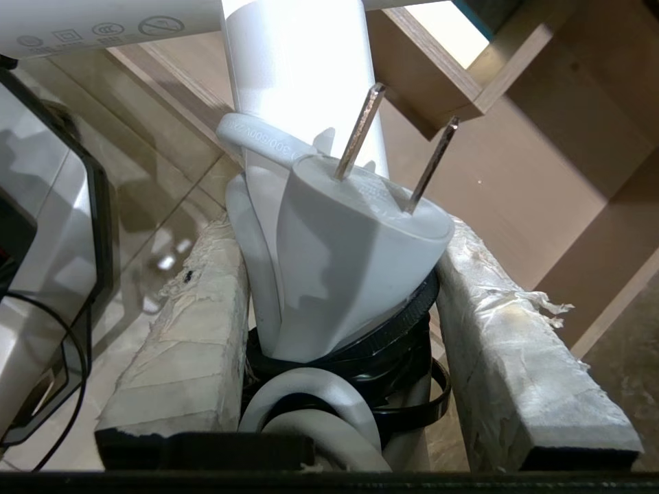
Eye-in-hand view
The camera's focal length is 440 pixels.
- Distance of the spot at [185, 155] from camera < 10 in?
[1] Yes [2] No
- [2] No
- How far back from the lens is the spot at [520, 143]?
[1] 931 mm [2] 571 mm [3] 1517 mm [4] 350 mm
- [2] 571 mm
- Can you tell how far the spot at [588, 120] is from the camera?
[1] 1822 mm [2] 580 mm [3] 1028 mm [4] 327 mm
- [2] 580 mm
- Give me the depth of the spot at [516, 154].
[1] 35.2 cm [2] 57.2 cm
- [2] 57.2 cm
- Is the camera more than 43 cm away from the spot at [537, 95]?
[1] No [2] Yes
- [2] Yes
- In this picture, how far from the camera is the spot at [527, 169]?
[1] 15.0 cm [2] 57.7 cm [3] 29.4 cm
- [2] 57.7 cm
